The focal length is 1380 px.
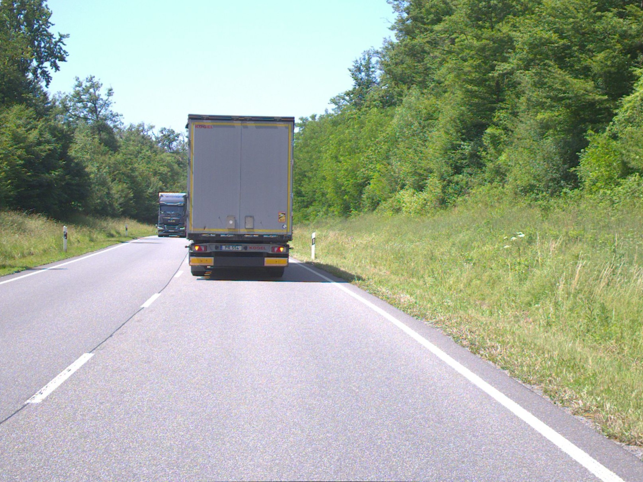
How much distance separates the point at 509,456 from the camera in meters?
8.94

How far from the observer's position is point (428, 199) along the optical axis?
71534 mm

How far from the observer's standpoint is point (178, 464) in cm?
860

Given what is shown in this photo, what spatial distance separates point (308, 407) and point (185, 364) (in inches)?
135

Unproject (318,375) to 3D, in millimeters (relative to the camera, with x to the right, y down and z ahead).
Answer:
(-30, 1305, 13475)

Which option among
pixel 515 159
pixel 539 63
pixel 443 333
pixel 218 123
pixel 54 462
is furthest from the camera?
pixel 515 159

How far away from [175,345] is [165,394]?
460cm

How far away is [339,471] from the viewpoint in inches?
331

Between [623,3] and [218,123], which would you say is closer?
[218,123]

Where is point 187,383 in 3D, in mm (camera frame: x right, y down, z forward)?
(-1235, 1309, 12718)

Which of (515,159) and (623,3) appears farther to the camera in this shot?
(515,159)

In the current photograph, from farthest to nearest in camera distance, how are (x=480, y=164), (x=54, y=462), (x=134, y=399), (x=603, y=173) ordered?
(x=480, y=164) → (x=603, y=173) → (x=134, y=399) → (x=54, y=462)

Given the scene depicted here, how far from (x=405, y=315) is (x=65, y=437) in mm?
12746

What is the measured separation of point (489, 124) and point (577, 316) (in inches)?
1898

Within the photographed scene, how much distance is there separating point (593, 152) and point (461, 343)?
28389 mm

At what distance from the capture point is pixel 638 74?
40769 mm

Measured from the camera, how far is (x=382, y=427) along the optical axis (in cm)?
1025

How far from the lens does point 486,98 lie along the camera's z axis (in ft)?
215

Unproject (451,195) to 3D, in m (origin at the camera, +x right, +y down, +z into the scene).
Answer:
(6.24, -2.19, 66.08)

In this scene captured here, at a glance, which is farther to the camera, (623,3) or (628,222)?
(623,3)

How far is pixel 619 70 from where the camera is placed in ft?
133

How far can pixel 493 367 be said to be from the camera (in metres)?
14.4

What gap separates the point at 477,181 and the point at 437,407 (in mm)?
54595
